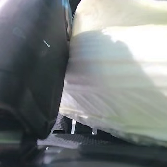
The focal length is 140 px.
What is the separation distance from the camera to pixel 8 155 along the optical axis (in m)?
0.05

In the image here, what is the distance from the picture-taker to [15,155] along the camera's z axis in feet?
0.17

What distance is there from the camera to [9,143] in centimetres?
5.2

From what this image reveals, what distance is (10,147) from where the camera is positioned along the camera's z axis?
0.05 m

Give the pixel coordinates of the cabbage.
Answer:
(156,64)
